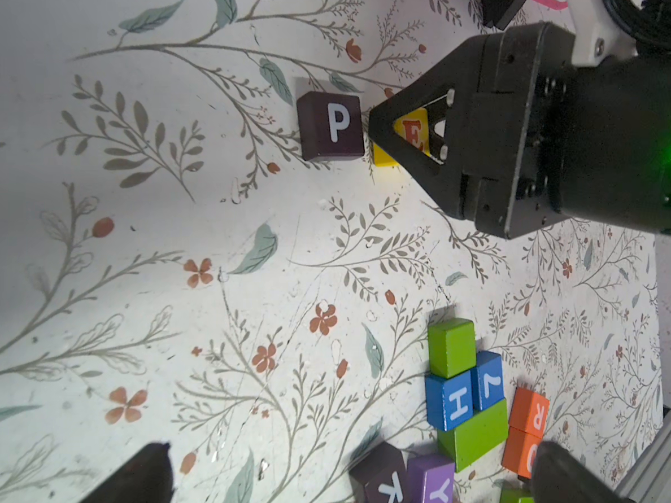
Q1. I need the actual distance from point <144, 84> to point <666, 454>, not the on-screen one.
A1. The distance is about 724 millimetres.

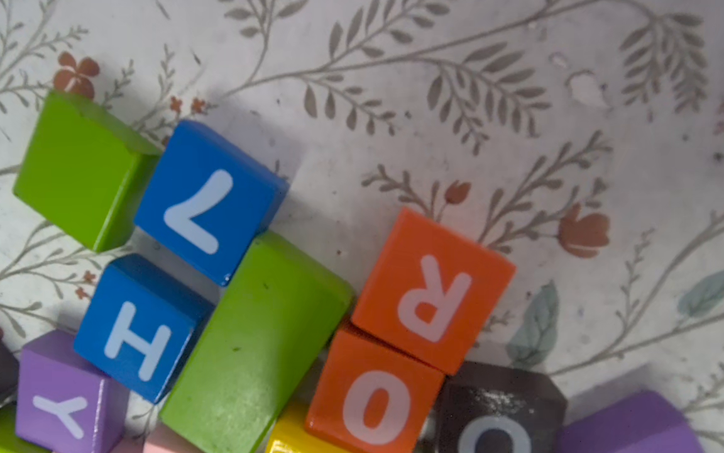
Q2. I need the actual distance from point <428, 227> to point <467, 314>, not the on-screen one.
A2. The distance is about 22 millimetres.

